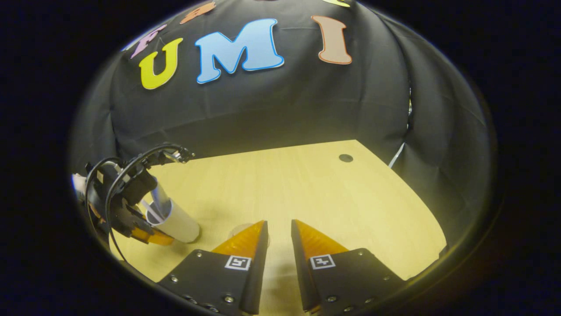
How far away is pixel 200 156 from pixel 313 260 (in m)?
0.695

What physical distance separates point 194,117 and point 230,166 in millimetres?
293

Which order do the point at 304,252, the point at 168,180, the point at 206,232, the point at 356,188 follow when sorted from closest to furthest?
the point at 304,252 → the point at 206,232 → the point at 356,188 → the point at 168,180

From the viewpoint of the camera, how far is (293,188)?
0.407 meters

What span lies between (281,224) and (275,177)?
0.608 feet

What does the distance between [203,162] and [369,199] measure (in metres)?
0.649

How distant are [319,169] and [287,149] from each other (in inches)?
7.53

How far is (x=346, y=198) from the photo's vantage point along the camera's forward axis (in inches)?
13.57

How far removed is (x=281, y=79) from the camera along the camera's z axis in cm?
40.8

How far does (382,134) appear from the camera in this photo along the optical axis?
20.34 inches

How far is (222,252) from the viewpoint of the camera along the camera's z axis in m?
0.086

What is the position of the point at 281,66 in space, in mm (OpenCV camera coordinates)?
(13, -408, 368)

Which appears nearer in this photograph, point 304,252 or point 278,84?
point 304,252

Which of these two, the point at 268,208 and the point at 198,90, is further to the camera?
the point at 198,90

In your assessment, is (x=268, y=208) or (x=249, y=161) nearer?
(x=268, y=208)

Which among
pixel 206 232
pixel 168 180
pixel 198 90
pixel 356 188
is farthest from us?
pixel 168 180

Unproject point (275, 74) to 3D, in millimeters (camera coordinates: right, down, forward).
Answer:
(-8, -379, 392)

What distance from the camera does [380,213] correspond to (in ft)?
0.924

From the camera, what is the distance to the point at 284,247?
258 mm

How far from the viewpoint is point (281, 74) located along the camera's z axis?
394 mm

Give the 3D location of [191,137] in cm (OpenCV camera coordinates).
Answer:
(-38.6, -17.6, 55.6)

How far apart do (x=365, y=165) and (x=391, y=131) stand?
0.291m

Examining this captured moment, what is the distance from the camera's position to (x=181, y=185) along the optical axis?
45.1 centimetres
